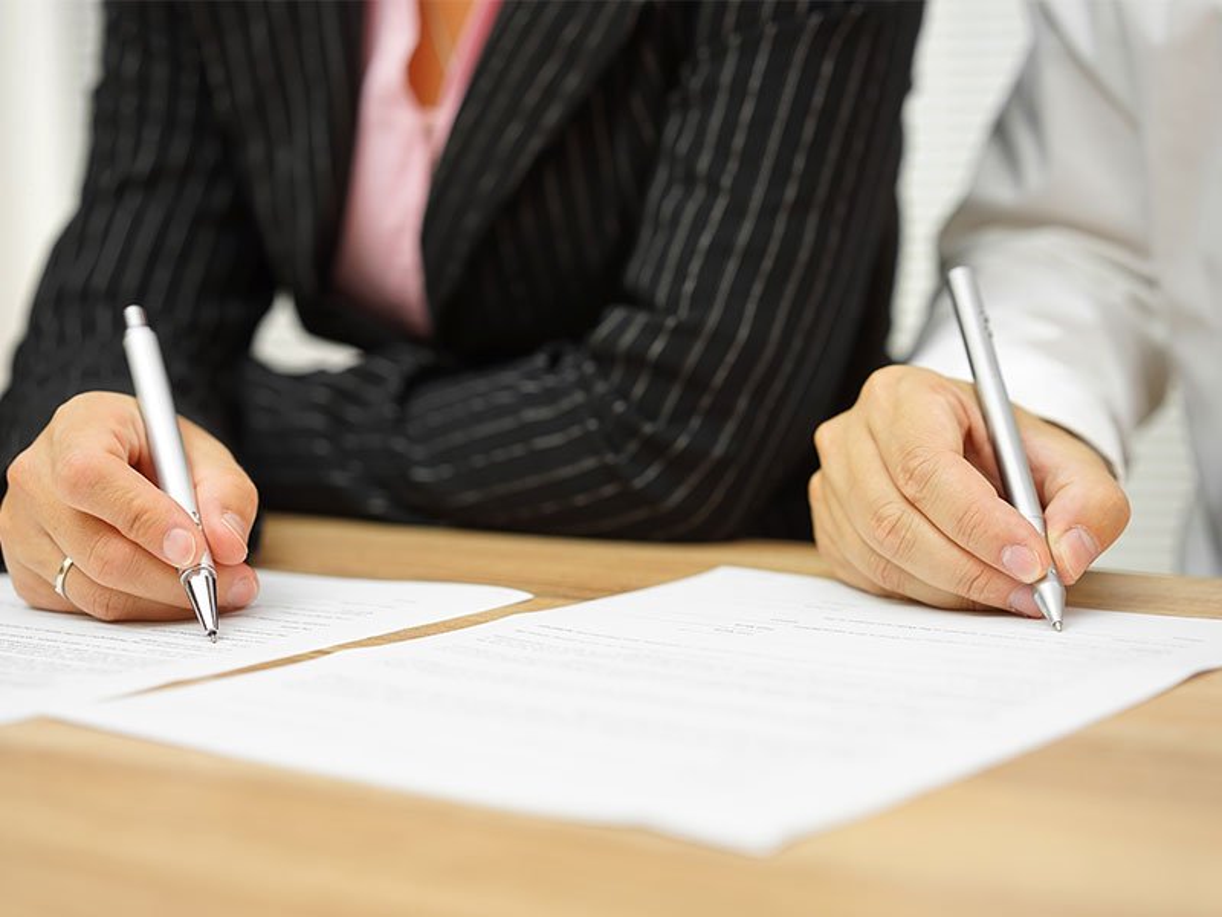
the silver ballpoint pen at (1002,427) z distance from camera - 29.5 inches
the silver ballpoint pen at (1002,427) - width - 0.3 inches
